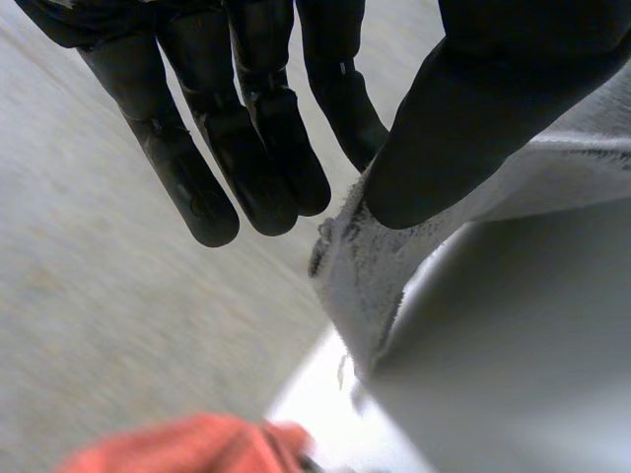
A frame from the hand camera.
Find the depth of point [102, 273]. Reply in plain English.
Maybe 54.3 cm.
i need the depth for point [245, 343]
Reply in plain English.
It's about 57.6 cm away.
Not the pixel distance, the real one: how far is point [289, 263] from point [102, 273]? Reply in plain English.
Straight line: 26.5 cm.
